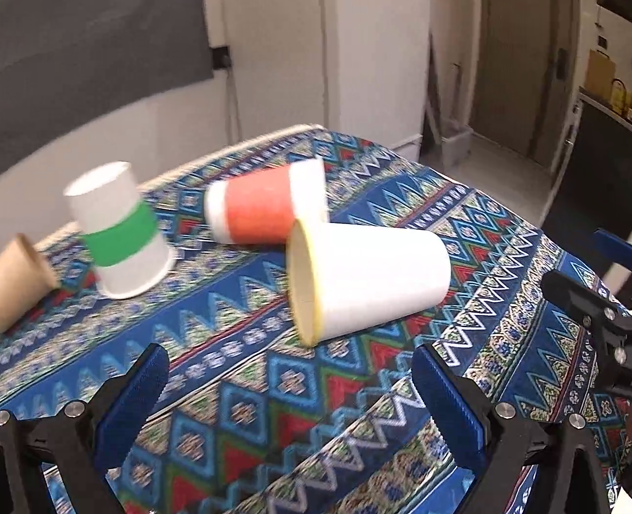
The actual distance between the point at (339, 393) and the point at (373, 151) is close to 12.1 in.
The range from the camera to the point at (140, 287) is 8.2 in.
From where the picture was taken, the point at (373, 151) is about 14.6 in away.
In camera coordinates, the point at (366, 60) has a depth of 26.0 in.
